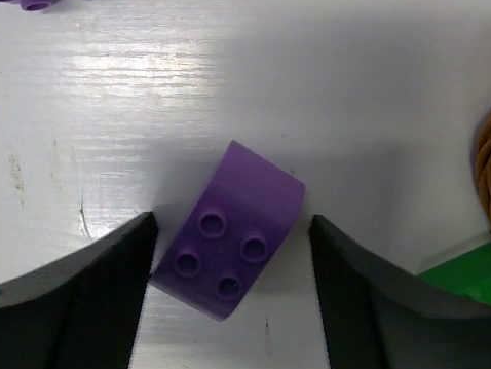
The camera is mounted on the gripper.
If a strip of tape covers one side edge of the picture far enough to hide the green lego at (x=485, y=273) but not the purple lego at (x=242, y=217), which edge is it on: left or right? right
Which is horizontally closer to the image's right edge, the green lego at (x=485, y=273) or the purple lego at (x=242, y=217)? the green lego
